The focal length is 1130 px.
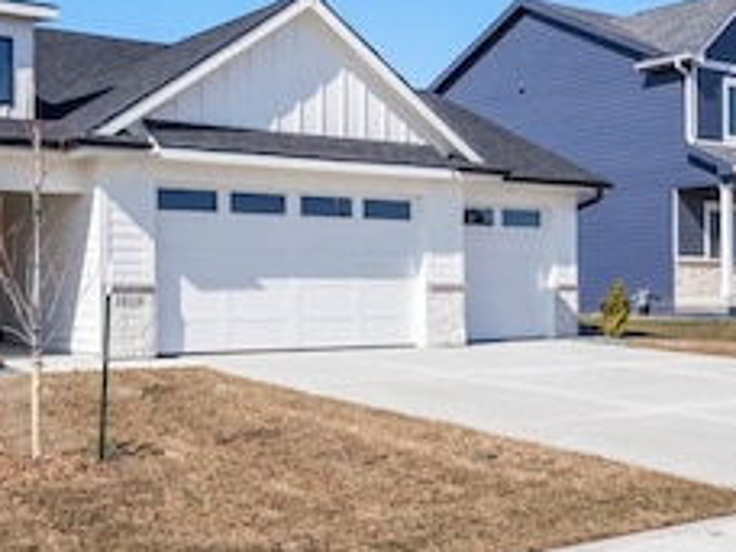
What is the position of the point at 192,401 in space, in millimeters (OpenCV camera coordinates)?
(-1976, 1406, 12495)

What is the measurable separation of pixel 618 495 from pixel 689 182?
22756mm

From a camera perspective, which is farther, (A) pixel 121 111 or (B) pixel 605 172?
(B) pixel 605 172

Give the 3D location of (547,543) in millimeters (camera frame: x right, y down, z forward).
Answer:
(1134, 1722, 7381)

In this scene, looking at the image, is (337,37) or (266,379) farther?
(337,37)

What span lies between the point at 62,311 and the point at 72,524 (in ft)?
36.3

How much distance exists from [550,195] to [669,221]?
8704 millimetres

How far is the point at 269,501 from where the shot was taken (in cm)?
830

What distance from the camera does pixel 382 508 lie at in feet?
26.9

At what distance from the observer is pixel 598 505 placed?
8.43m

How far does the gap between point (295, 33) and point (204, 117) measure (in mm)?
2314

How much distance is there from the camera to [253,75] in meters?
18.6

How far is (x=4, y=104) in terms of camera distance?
18403 millimetres

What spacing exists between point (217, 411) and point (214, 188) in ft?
21.6

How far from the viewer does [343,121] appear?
1955cm

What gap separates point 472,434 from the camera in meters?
11.0

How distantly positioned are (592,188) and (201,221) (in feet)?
30.6

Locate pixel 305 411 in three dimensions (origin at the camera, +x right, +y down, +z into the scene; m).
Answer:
(-0.69, 1.45, 12.10)

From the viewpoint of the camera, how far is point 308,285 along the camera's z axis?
18.9 m

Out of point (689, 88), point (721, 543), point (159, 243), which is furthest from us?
point (689, 88)

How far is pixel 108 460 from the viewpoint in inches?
368

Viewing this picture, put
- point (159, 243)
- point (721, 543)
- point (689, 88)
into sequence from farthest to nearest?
point (689, 88), point (159, 243), point (721, 543)

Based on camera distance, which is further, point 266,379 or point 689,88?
point 689,88
